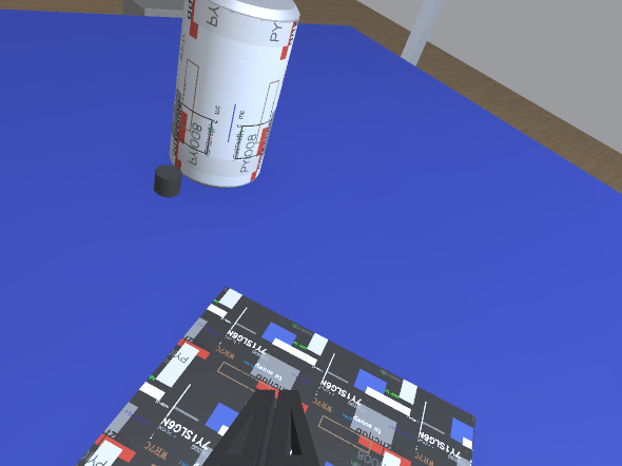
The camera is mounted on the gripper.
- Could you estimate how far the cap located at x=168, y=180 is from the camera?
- about 28.2 cm
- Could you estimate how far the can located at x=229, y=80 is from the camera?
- about 26.0 cm
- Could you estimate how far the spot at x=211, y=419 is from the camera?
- about 18.0 cm
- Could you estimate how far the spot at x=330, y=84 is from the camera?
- about 52.3 cm
